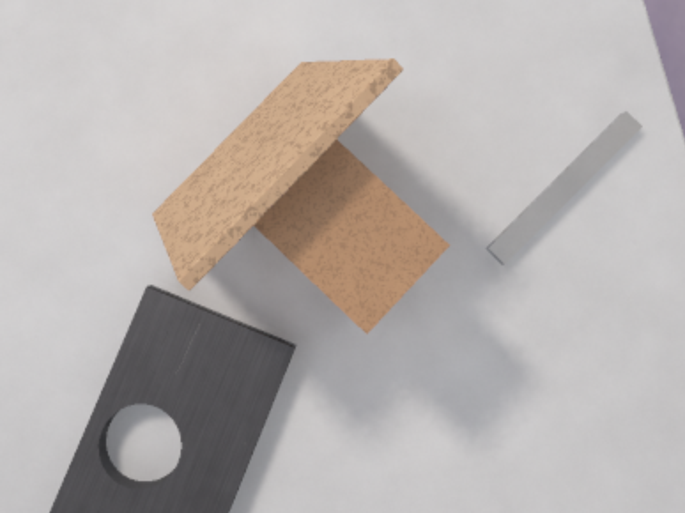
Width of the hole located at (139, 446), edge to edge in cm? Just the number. 3
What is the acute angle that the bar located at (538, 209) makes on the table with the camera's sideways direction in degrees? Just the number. 44
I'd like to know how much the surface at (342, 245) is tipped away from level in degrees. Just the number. 0
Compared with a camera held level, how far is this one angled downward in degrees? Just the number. 87
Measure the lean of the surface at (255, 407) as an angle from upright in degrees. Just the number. 90
